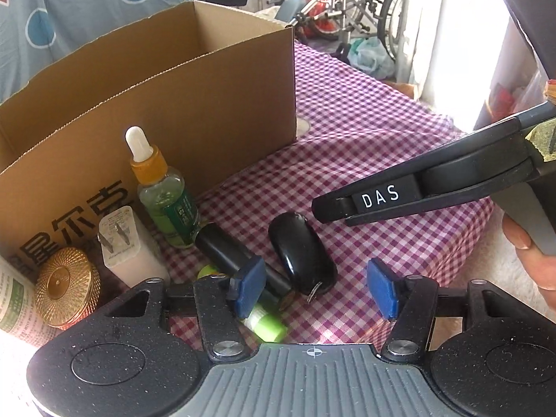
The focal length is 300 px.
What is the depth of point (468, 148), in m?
0.08
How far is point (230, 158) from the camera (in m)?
0.22
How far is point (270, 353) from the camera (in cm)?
6.0
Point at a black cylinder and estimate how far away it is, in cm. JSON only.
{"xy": [232, 253], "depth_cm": 16.5}
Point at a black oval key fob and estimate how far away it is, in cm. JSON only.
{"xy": [303, 253], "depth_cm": 16.4}
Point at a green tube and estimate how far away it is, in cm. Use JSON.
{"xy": [263, 321], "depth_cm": 14.2}
